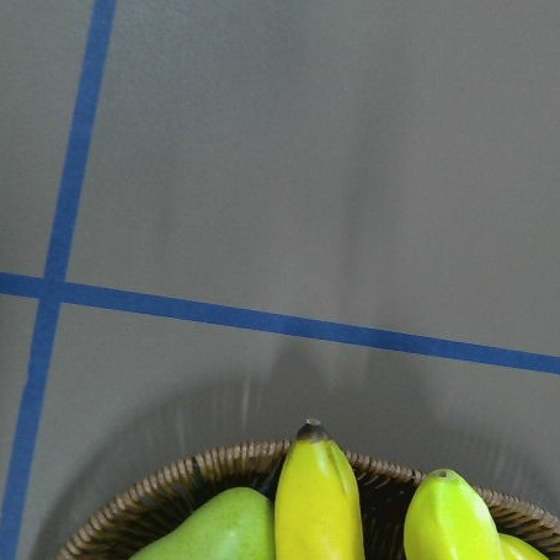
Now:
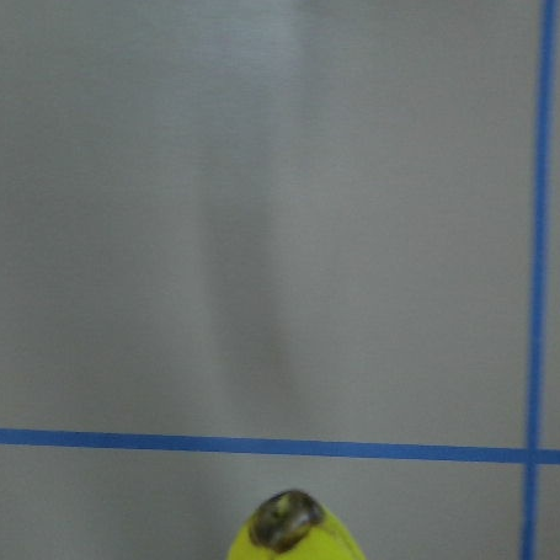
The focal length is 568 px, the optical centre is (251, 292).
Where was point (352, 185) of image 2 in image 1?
out of view
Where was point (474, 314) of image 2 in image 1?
out of view
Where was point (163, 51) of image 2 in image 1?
out of view
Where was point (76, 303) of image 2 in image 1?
out of view
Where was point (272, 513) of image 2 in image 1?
moved
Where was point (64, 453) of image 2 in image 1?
out of view
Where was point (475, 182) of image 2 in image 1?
out of view
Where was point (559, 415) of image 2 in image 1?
[107, 239]
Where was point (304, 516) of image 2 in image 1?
moved
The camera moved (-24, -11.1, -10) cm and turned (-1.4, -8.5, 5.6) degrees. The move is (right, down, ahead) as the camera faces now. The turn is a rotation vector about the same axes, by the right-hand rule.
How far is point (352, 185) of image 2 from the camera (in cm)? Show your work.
Match in image 1: out of view, so can't triangulate
Depth ≈ 36.8 cm
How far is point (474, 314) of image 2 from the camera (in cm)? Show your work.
Match in image 1: out of view, so can't triangulate
Depth ≈ 37.7 cm
